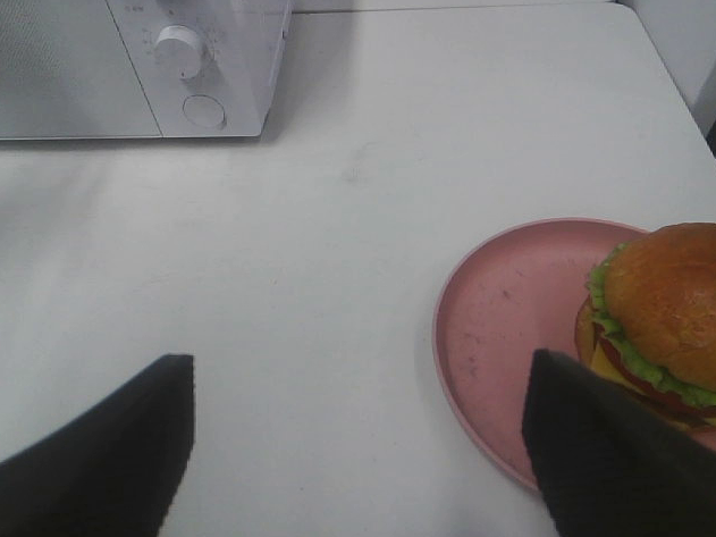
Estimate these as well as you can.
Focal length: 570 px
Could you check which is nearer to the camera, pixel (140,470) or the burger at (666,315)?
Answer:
Closer: pixel (140,470)
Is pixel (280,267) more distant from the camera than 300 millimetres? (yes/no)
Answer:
Yes.
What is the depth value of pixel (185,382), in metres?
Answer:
It's roughly 0.114 metres from the lens.
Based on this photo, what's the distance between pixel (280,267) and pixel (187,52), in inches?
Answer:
~7.1 inches
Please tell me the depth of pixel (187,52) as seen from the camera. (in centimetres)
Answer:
About 43.2 centimetres from the camera.
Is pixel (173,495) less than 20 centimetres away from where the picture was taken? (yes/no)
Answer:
Yes.
